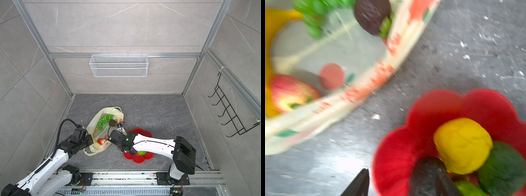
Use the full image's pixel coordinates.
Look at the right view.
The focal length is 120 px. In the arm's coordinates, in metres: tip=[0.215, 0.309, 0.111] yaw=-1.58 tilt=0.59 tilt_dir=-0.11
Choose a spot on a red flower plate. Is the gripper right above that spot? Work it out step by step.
Red flower plate: at (423, 114)
Spot straight below the gripper: (398, 151)
Gap right in the picture: about 0.037 m
Gap up in the picture: about 0.049 m
Picture right, in the arm's axes = (cos(yaw), sin(yaw)) = (cos(-1.58), sin(-1.58)) = (-0.009, -1.000)
Picture up, in the arm's axes = (-sin(yaw), cos(yaw)) = (1.000, -0.009)
Move = gap right * picture right + gap up * picture up = 0.037 * (-0.009, -1.000) + 0.049 * (1.000, -0.009) = (0.049, -0.037) m
New position = tip + move = (0.215, 0.309) + (0.049, -0.037) = (0.264, 0.272) m
Length of the move = sqrt(0.049^2 + (-0.037)^2) = 0.061 m
Lined up (within 0.02 m)? 0.061 >= 0.02, so no
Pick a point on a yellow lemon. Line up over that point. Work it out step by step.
Yellow lemon: at (463, 145)
Spot straight below the gripper: (398, 151)
Gap right in the picture: about 0.079 m
Gap up in the picture: about 0.012 m
Picture right, in the arm's axes = (cos(yaw), sin(yaw)) = (cos(-1.58), sin(-1.58)) = (-0.009, -1.000)
Picture up, in the arm's axes = (-sin(yaw), cos(yaw)) = (1.000, -0.009)
Move = gap right * picture right + gap up * picture up = 0.079 * (-0.009, -1.000) + 0.012 * (1.000, -0.009) = (0.011, -0.079) m
New position = tip + move = (0.215, 0.309) + (0.011, -0.079) = (0.226, 0.230) m
Length of the move = sqrt(0.011^2 + (-0.079)^2) = 0.080 m
Already lined up (within 0.02 m)? 0.080 >= 0.02, so no
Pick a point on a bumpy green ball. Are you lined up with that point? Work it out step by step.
Bumpy green ball: at (503, 171)
Spot straight below the gripper: (398, 151)
Gap right in the picture: about 0.137 m
Gap up in the picture: about -0.022 m
Picture right, in the arm's axes = (cos(yaw), sin(yaw)) = (cos(-1.58), sin(-1.58)) = (-0.009, -1.000)
Picture up, in the arm's axes = (-sin(yaw), cos(yaw)) = (1.000, -0.009)
Move = gap right * picture right + gap up * picture up = 0.137 * (-0.009, -1.000) + (-0.022) * (1.000, -0.009) = (-0.023, -0.137) m
New position = tip + move = (0.215, 0.309) + (-0.023, -0.137) = (0.192, 0.172) m
Length of the move = sqrt((-0.023)^2 + (-0.137)^2) = 0.139 m
Lined up (within 0.02 m)? 0.139 >= 0.02, so no
